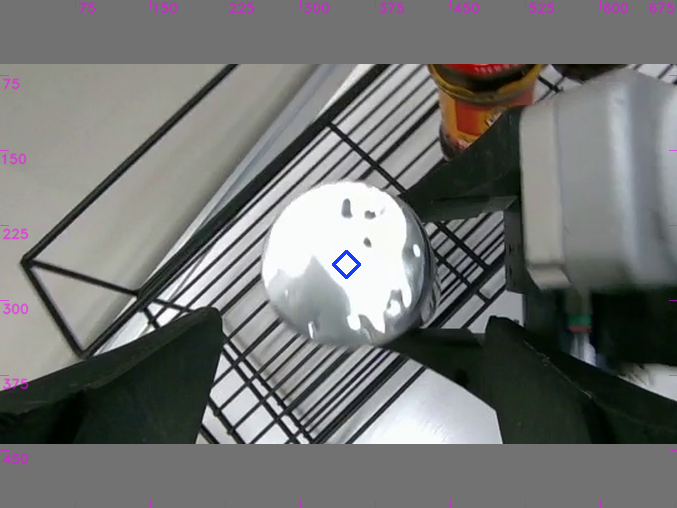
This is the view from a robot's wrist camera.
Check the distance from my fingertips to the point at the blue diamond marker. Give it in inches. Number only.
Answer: 0.8
